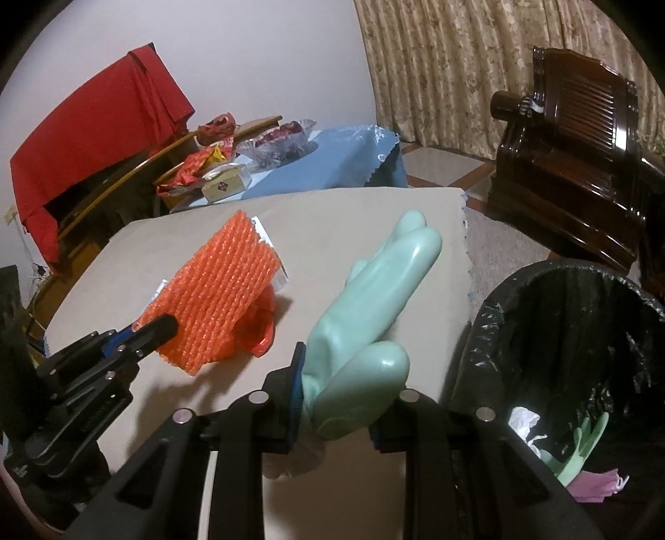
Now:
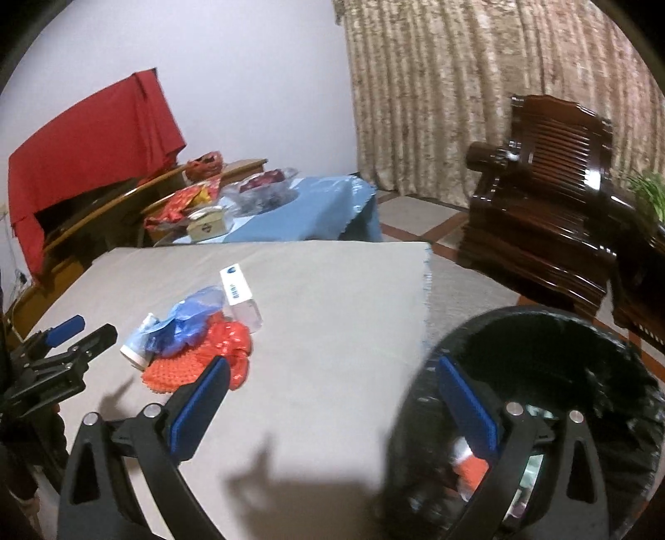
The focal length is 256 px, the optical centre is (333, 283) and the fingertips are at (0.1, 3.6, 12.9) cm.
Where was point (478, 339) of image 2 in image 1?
[527, 292]
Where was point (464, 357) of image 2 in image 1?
[516, 313]
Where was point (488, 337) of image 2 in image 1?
[536, 291]
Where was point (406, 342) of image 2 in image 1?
[451, 294]
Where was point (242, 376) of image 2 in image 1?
[267, 340]
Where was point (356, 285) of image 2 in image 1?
[390, 232]
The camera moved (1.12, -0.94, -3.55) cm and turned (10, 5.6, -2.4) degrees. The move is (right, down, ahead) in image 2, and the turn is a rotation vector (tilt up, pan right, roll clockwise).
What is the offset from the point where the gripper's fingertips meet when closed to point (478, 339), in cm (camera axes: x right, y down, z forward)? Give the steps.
In image 1: (527, 292)
Lens distortion: too large to triangulate
Estimated depth ~ 24.2 cm
Right of the camera ~ 15.8 cm
Down from the camera ~ 6.1 cm
From the fingertips = (right, down, depth) - fingertips = (15.8, 6.1, 24.2) - (0.1, 3.6, 12.9) = (15.7, 2.5, 11.3) cm
Would closing now pinch that exact spot? no
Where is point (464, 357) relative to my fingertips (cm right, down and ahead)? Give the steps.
In image 1: (516, 313)
Lens distortion: too large to triangulate
Estimated depth ~ 22.8 cm
Right of the camera ~ 13.3 cm
Down from the camera ~ 7.5 cm
From the fingertips = (right, down, depth) - fingertips = (13.3, 7.5, 22.8) - (0.1, 3.6, 12.9) = (13.2, 3.9, 9.9) cm
Would closing now pinch that exact spot? no
